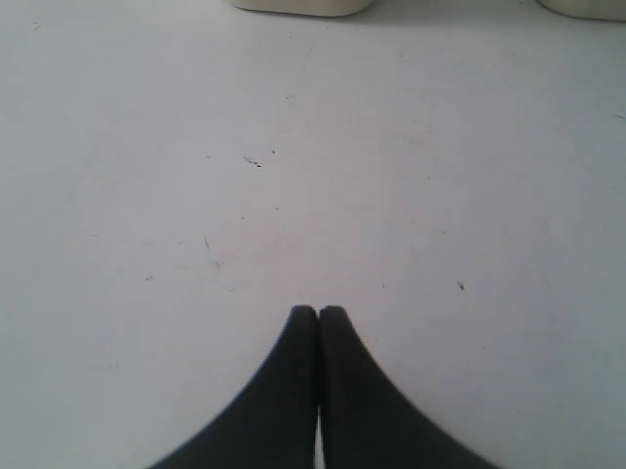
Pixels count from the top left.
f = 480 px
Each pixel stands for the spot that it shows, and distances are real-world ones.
point column 280, row 18 to point column 125, row 371 dist:
34.4cm
point column 252, row 254 ↔ point column 327, row 135 distance:
11.4cm
distant one of point column 572, row 57, point column 327, row 135:
point column 572, row 57
